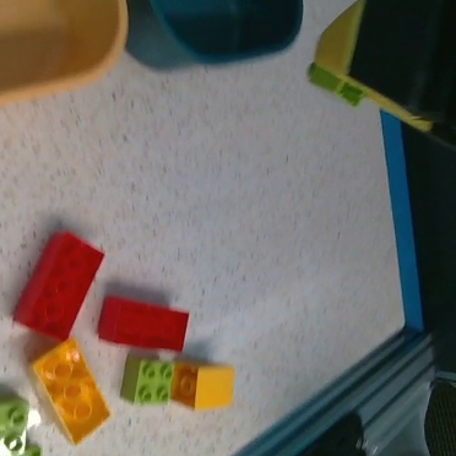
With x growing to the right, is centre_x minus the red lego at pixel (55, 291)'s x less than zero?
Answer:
no
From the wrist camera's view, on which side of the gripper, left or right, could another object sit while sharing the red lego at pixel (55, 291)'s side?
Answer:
left
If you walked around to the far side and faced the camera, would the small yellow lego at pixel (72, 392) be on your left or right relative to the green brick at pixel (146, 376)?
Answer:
right
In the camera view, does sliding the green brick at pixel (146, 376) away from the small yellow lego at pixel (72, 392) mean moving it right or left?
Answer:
right
